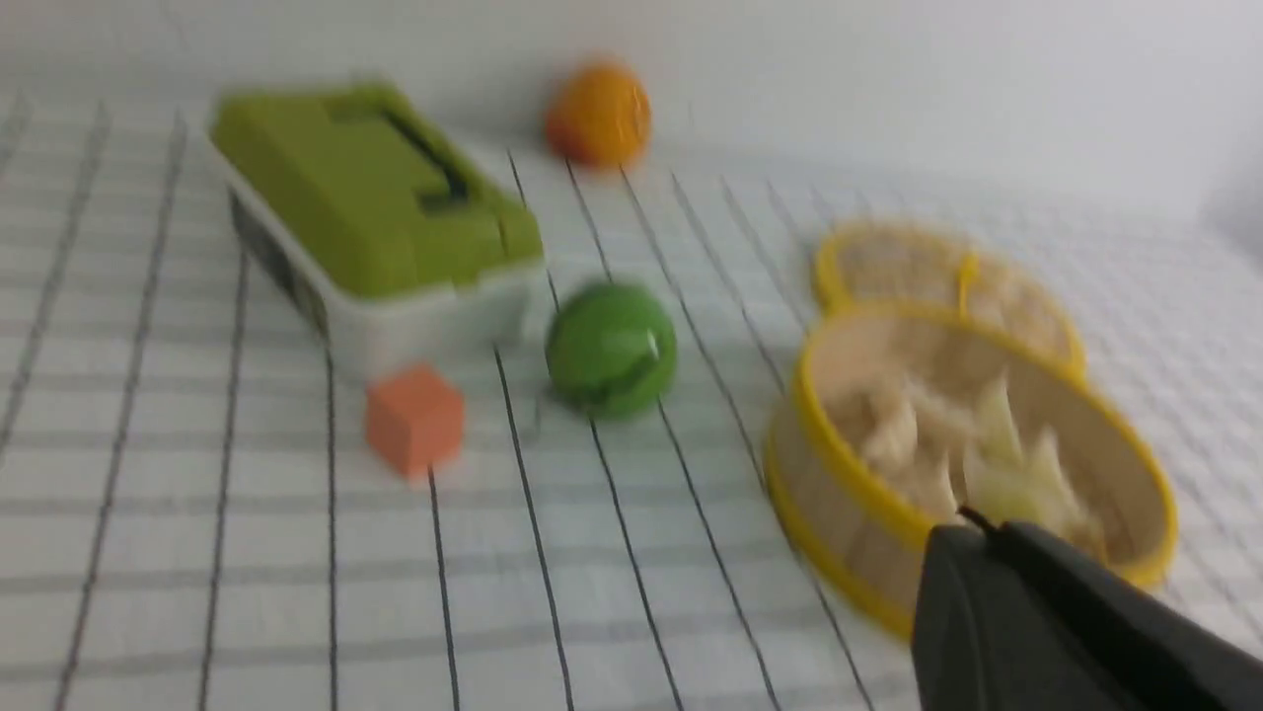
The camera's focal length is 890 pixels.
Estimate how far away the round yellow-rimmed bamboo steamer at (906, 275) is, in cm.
71.5
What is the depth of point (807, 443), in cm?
45.8
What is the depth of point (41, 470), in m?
0.395
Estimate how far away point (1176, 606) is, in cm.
52.4
